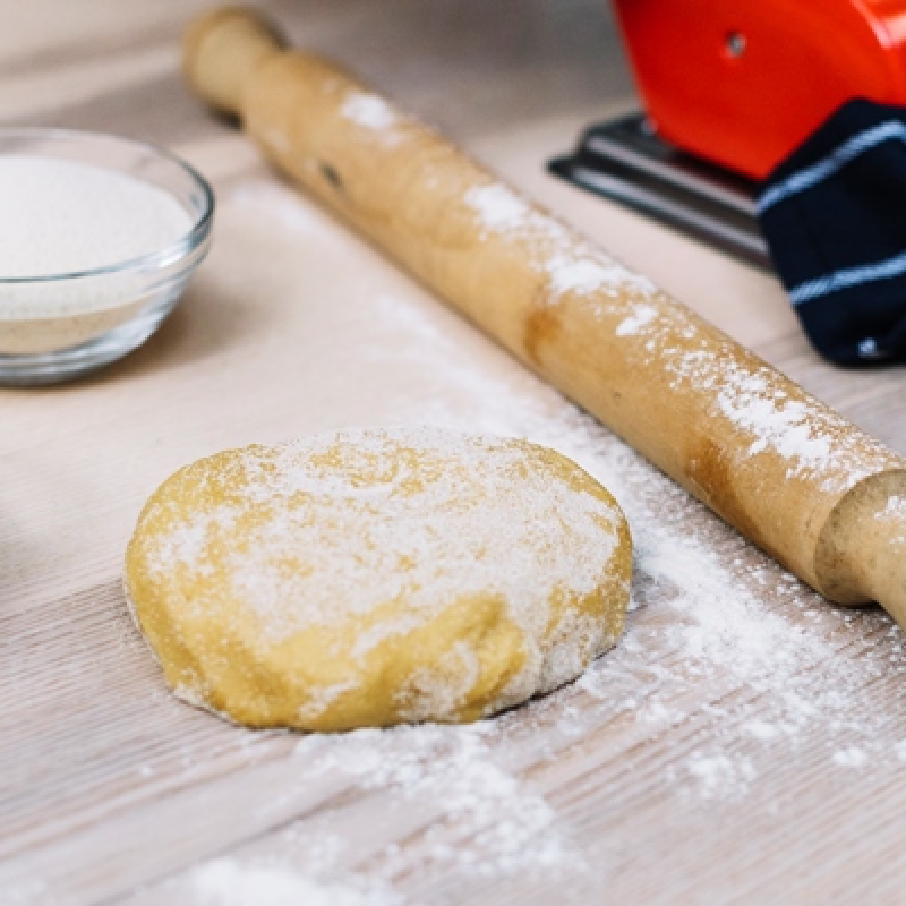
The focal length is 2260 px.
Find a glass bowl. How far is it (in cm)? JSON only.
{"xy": [16, 302], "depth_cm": 65.9}
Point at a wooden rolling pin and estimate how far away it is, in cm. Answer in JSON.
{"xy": [646, 370], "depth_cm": 65.3}
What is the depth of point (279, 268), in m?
0.774
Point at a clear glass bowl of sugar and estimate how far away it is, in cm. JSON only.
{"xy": [16, 248], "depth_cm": 67.7}
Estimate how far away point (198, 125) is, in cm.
88.2
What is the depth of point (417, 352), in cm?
72.2
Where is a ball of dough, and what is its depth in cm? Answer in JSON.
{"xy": [379, 578], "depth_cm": 56.5}
